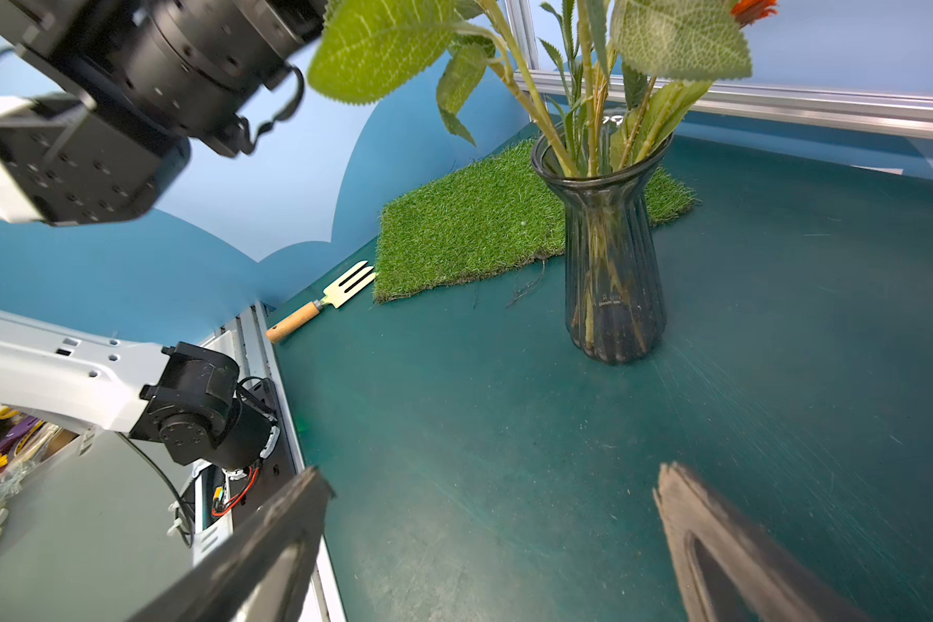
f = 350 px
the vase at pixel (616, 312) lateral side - Right
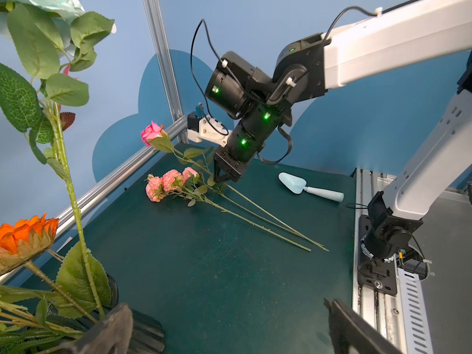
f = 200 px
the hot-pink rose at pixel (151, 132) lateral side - Left
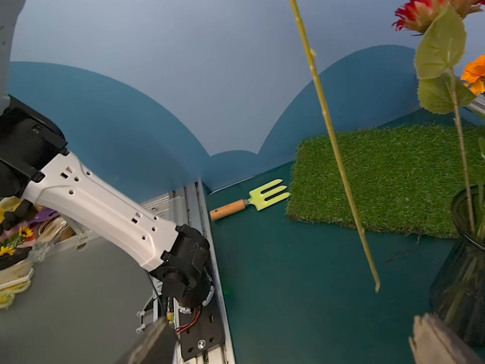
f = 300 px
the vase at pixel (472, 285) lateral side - Right
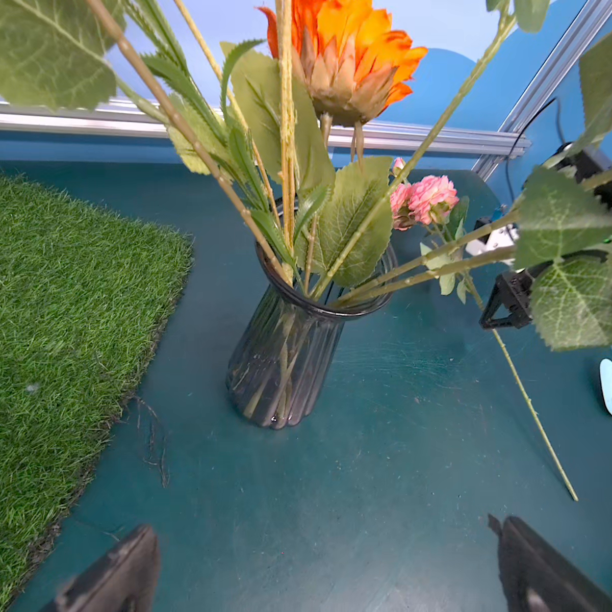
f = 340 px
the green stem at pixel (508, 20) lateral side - Right
